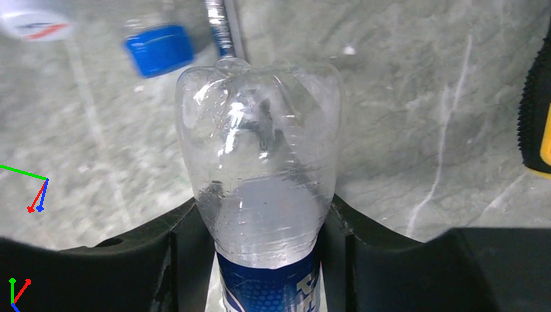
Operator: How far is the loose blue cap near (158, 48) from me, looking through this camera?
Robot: 131mm.
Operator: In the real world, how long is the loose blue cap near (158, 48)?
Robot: 30mm.
